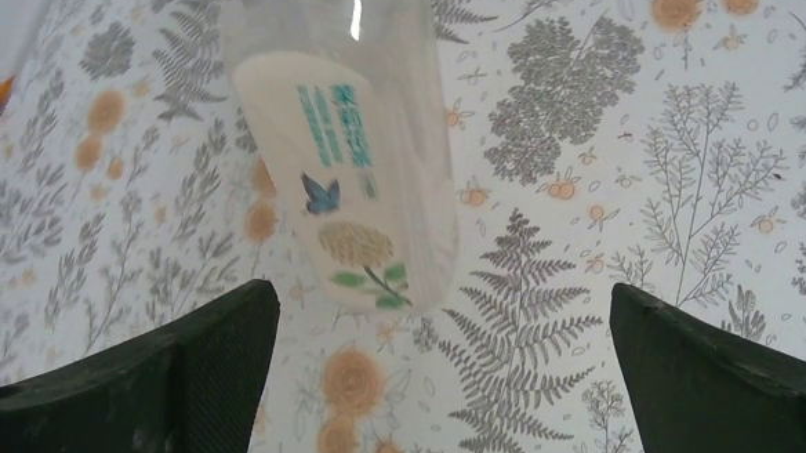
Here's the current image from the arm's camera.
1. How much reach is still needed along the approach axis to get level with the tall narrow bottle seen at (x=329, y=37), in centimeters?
4.7
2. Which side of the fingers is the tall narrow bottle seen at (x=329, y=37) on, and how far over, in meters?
left: 0.030
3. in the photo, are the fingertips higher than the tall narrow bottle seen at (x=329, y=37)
no
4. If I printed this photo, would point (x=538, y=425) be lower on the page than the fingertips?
yes
